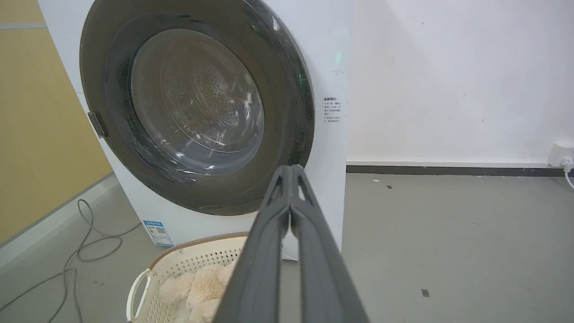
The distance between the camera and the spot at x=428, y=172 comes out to 974 millimeters.
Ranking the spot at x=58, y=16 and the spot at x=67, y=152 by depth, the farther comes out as the spot at x=67, y=152.
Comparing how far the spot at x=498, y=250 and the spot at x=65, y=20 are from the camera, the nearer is the spot at x=65, y=20.
